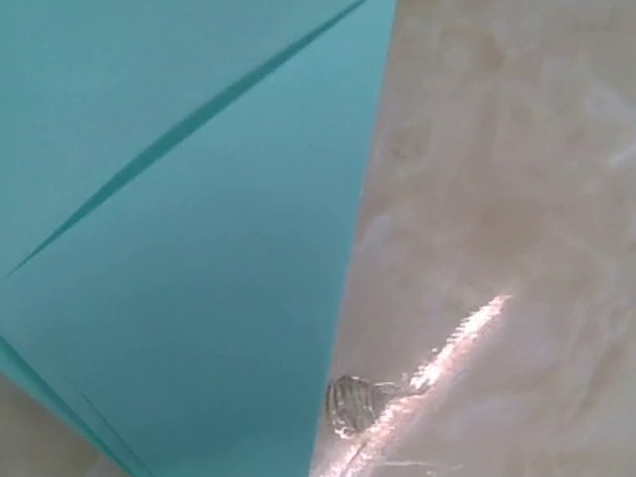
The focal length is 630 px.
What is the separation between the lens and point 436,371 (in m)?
0.157

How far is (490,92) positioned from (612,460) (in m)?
0.101

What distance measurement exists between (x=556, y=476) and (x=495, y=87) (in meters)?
0.101

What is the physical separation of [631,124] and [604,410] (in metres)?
0.076

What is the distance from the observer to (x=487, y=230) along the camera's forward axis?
0.165 m

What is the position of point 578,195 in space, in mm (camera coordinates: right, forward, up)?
(67, 173, 11)

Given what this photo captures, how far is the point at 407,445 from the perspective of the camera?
15.4 centimetres

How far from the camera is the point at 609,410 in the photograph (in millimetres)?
171

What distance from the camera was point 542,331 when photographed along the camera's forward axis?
0.548ft

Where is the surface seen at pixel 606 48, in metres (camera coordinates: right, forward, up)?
(0.075, 0.179, 0.049)

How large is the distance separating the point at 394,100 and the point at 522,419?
0.087m

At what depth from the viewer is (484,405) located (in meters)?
0.161

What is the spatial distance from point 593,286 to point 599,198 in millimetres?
23

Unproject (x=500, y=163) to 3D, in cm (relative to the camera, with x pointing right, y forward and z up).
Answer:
(4.5, 16.7, 1.9)

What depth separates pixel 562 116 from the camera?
0.174 metres

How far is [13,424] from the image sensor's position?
12.7 cm

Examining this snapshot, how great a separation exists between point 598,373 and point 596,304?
0.71 inches

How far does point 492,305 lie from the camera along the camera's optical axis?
0.536 feet

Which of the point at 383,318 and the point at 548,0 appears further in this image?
the point at 548,0
